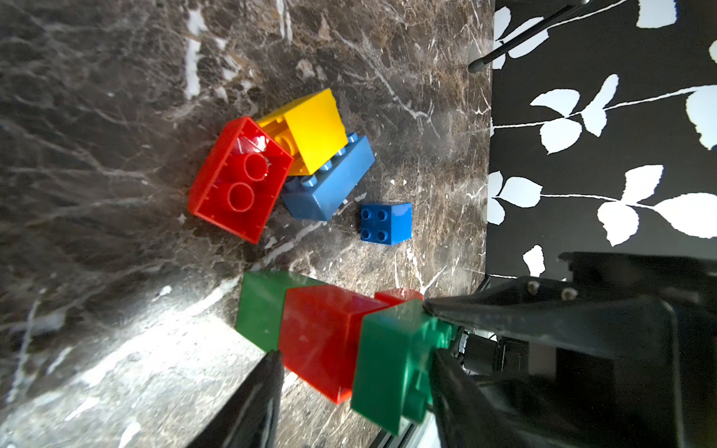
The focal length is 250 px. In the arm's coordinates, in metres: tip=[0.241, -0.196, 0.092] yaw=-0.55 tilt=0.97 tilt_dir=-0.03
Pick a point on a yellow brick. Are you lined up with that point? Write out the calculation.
Yellow brick: pixel (314, 131)
Where the gripper would land if it went straight down: (352, 359)
Error right in the picture ≈ 0.025 m (as if seen from straight overhead; perspective puts the point's pixel left of the landing spot)
Error up in the picture ≈ 0.091 m
Picture right, in the arm's axes = (cos(yaw), sin(yaw)) = (cos(-0.55), sin(-0.55)) = (0.853, -0.523)
Picture up, in the arm's axes = (-sin(yaw), cos(yaw)) = (0.523, 0.853)
Move = error right × picture right + error up × picture up = 0.025 × (0.853, -0.523) + 0.091 × (0.523, 0.853) = (0.069, 0.065) m
New position = tip + move = (0.241, -0.196) + (0.069, 0.065) = (0.310, -0.131) m
Length of the move = √(0.069² + 0.065²) = 0.095 m
Lined up (within 0.02 m)? 0.095 ≥ 0.02, so no
